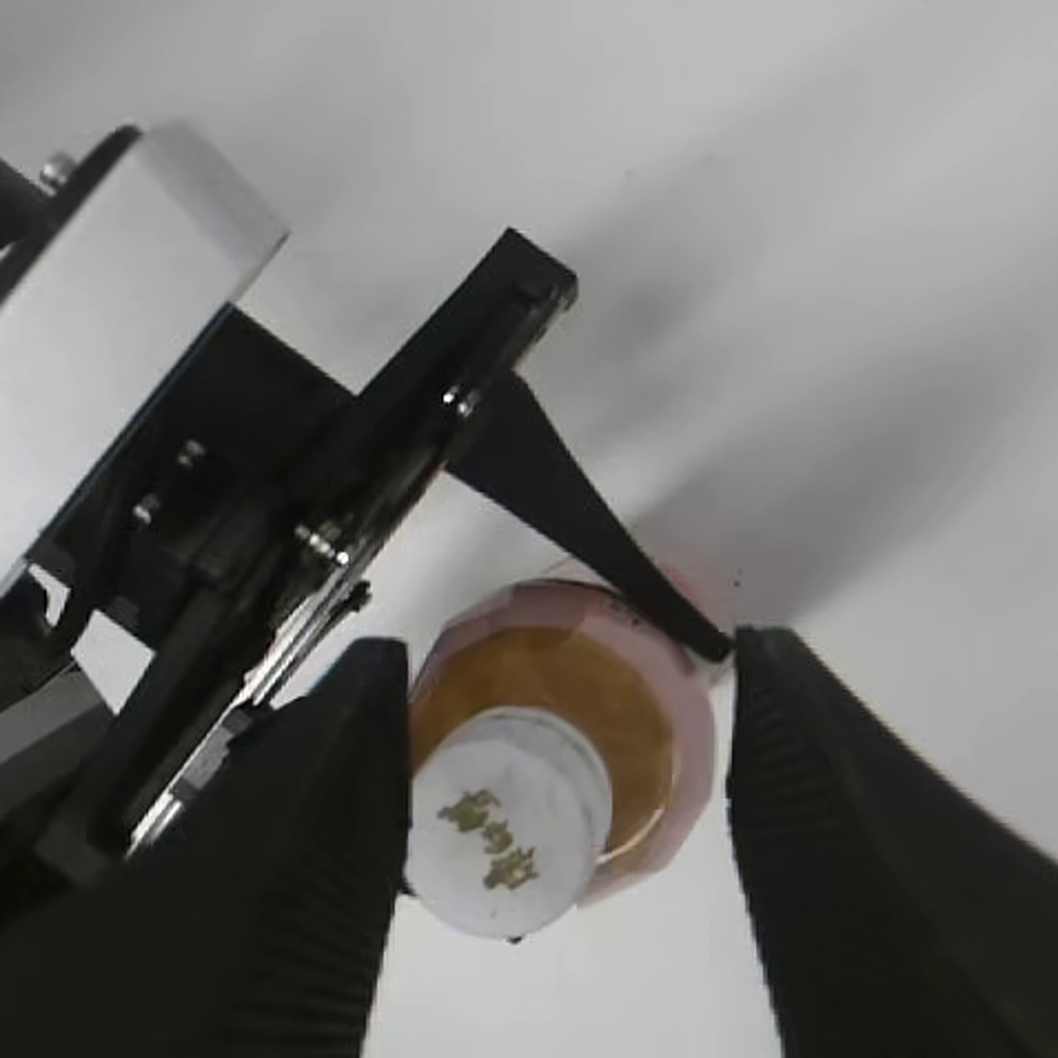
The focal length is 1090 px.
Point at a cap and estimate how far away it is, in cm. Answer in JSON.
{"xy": [511, 830], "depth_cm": 16.1}
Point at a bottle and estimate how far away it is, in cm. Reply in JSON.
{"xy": [599, 702], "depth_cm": 20.0}
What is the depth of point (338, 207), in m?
0.398
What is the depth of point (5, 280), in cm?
14.3
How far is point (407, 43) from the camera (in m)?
0.398
